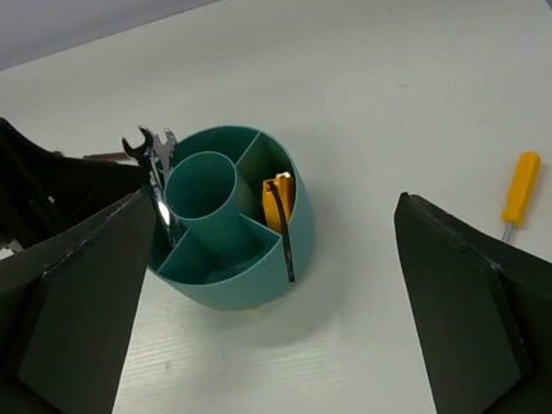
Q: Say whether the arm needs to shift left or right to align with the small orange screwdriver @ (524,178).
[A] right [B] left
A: A
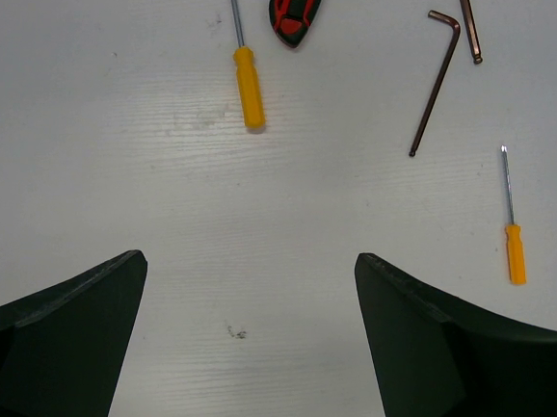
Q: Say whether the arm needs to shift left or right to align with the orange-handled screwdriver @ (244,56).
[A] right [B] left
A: B
